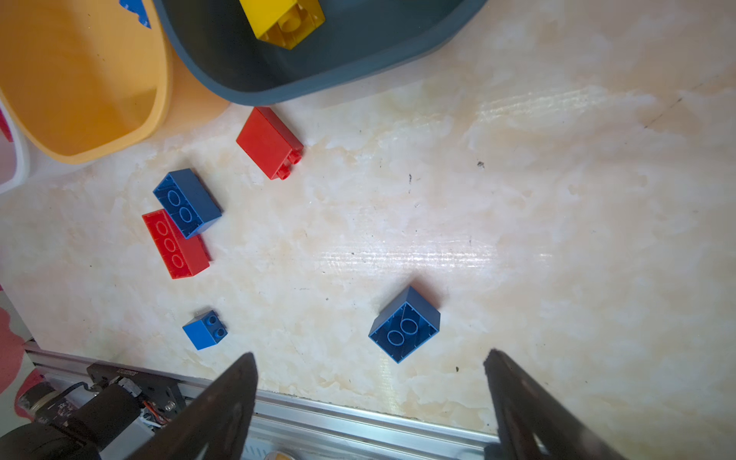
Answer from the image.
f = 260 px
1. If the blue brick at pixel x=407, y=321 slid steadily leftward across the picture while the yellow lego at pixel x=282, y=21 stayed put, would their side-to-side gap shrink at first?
yes
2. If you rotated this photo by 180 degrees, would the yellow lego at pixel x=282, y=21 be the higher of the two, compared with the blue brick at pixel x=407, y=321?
no
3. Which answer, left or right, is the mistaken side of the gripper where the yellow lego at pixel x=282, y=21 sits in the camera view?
right
